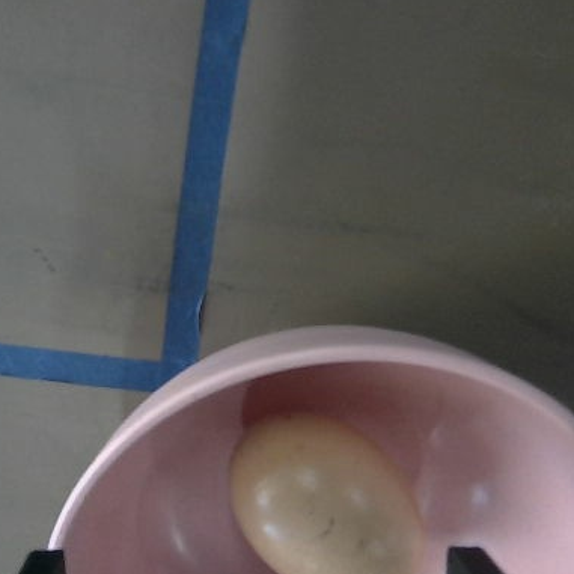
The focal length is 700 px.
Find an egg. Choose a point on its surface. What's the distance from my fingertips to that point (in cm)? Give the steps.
Where the fingertips would meet: pixel (252, 572), depth ≈ 16.0 cm
Egg: pixel (323, 506), depth ≈ 18.7 cm
Ahead = object depth − fingertip depth = 18.7 − 16.0 = 2.7 cm
Right of the fingertips ≈ 2.1 cm
Down from the fingertips ≈ -0.8 cm
Distance = √(ahead² + right² + down²) = √(2.7² + 2.1² + (-0.8)²) = 3.5 cm
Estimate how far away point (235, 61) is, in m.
0.169
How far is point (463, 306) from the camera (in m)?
0.190
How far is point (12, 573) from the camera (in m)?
0.223
